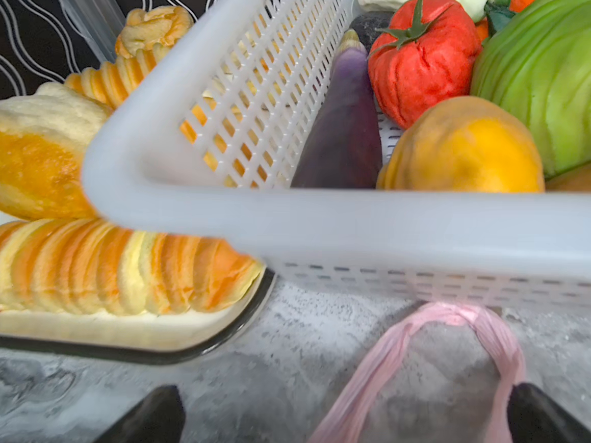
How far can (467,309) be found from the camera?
0.487 feet

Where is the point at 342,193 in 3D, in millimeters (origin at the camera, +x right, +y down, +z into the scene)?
(12, -6, 79)

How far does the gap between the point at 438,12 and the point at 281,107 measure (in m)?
0.11

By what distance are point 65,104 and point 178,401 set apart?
0.757 ft

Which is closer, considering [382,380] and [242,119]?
[382,380]

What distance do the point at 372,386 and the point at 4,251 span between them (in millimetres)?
211

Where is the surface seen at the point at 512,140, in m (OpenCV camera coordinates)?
(0.067, -0.023, 0.096)

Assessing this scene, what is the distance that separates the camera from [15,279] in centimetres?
21.0

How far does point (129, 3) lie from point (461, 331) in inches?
18.73

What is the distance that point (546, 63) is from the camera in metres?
0.13

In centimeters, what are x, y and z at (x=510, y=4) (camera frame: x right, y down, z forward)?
(16.7, -15.8, 23.8)

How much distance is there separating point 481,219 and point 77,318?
206 mm

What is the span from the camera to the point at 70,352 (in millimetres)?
183

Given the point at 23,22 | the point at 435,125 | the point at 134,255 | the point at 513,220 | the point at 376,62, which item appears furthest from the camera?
the point at 23,22

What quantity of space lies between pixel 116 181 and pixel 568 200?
4.35 inches

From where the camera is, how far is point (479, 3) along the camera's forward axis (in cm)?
21.8

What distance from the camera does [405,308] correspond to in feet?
0.54

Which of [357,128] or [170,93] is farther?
[357,128]

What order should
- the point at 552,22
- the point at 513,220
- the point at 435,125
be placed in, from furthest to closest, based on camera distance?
the point at 552,22
the point at 435,125
the point at 513,220

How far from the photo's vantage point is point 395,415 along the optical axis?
13.9cm

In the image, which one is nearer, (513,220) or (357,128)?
(513,220)

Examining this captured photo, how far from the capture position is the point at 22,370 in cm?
20.8

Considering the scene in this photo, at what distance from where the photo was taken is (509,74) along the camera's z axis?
13.9 cm
